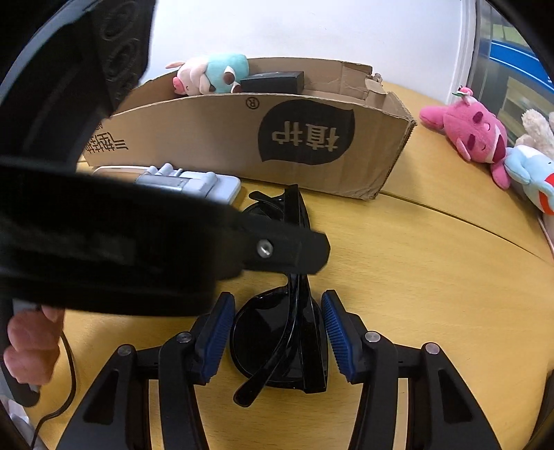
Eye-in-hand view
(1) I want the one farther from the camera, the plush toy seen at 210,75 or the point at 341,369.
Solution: the plush toy seen at 210,75
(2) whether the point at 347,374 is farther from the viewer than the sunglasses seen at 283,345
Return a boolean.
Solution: false
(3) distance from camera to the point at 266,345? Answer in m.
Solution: 0.106 meters
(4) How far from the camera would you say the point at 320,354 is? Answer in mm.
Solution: 93 millimeters
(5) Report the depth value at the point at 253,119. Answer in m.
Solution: 0.130 meters
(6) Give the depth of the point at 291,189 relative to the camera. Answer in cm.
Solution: 14.6 centimeters
